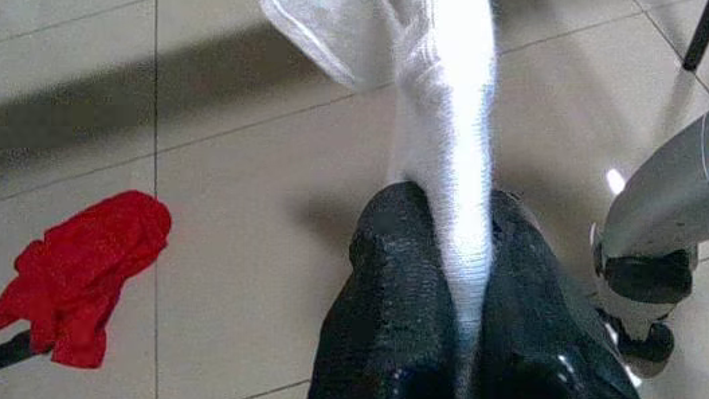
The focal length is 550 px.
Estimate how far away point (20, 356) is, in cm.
93.8
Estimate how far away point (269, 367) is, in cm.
87.6
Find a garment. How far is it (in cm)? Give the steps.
Position in the image: (74, 270)
Edges: (36, 351), (124, 192)
Span in the image = sqrt((124 - 36)^2 + (351 - 192)^2) = 182 px
Actual span ≈ 31.4 cm
Distance = focal length * actual span / span in the image = 550 * 31.4 / 182 = 94.9 cm
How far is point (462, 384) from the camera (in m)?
0.067
